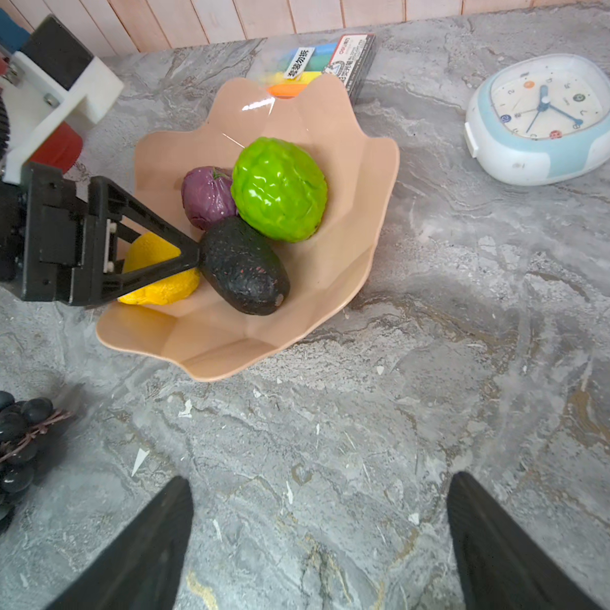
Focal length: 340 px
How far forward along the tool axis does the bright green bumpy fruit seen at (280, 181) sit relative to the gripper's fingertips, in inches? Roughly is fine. Roughly 8 inches
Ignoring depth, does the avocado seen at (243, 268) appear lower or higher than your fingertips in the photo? Higher
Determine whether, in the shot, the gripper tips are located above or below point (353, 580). Above
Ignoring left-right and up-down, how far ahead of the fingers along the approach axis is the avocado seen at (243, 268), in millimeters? Roughly 161 millimeters
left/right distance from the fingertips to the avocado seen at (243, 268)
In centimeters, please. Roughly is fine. Left 5 centimeters
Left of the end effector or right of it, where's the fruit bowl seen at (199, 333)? Left
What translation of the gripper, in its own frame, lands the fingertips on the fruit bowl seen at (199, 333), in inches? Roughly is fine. Left 3 inches, then down 2 inches, then forward 6 inches
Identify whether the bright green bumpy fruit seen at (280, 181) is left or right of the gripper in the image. Left
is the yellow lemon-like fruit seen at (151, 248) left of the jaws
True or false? True
